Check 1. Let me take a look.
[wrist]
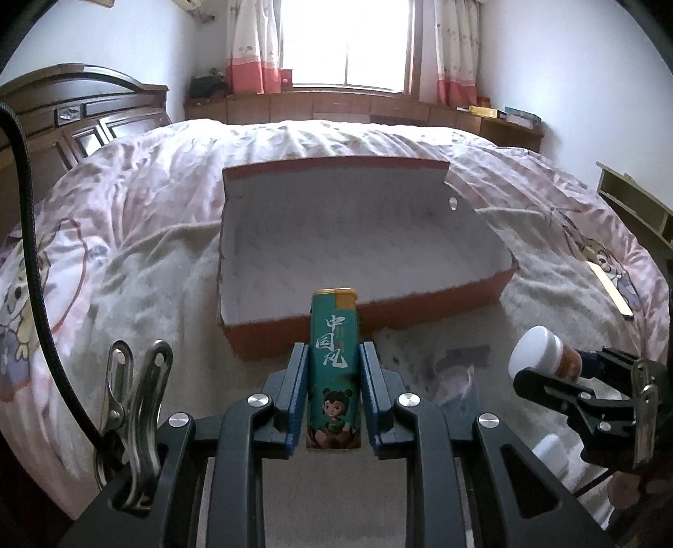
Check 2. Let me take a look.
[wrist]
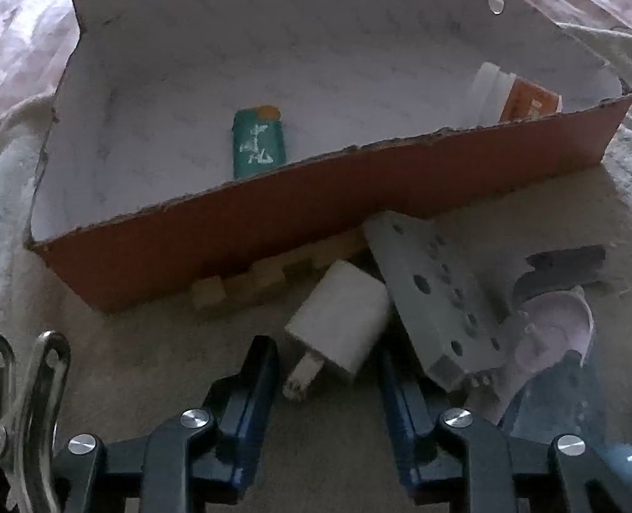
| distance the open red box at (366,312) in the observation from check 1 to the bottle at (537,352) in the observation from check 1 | 12.0 cm |
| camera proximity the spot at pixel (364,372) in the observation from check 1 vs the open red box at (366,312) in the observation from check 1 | The spot at pixel (364,372) in the observation from check 1 |
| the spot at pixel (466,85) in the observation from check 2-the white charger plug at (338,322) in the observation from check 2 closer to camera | The white charger plug at (338,322) in the observation from check 2 |
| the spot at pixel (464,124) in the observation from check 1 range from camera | 205.9 cm |
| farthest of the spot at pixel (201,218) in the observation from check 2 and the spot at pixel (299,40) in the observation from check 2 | The spot at pixel (299,40) in the observation from check 2 |
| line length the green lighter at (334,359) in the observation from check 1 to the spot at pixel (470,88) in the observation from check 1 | 315.5 cm |
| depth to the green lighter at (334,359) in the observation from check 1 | 11.0 cm |
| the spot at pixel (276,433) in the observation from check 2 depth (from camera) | 11.2 cm |
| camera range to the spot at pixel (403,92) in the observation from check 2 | 20.0 cm |
